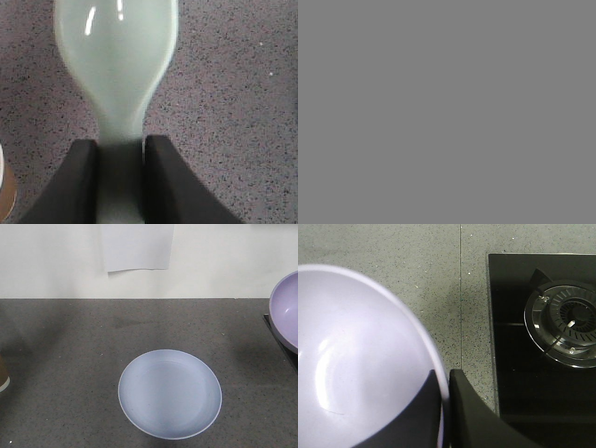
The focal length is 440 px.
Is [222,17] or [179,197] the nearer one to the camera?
[179,197]

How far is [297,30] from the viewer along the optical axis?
45.9 cm

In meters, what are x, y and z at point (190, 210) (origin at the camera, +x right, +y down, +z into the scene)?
(0.008, 0.018, 0.085)

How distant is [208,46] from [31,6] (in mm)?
187

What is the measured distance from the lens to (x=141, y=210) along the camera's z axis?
116 mm

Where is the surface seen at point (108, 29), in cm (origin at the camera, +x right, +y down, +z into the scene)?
(-1.1, -2.3, 12.2)

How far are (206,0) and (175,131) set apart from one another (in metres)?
0.15

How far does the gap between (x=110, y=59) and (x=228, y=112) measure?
31.7cm

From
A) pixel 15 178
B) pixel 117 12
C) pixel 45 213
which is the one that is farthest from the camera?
pixel 15 178

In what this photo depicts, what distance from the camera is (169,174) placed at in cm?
9.7

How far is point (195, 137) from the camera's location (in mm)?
419

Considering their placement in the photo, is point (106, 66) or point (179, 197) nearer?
point (179, 197)

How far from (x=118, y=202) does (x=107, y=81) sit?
32 millimetres

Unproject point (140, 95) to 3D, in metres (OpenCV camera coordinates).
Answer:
(-0.002, -0.005, 0.123)

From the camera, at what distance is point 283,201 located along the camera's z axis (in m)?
0.41

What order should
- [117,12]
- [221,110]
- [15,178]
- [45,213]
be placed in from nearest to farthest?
1. [45,213]
2. [117,12]
3. [15,178]
4. [221,110]

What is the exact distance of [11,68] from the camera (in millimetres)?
423

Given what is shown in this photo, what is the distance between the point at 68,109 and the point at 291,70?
0.726 feet

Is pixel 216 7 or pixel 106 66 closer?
pixel 106 66

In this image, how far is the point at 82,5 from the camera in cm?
12.2

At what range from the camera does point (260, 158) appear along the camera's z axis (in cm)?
41.8

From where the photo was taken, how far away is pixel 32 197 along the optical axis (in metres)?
0.39

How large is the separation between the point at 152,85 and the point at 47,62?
322 mm
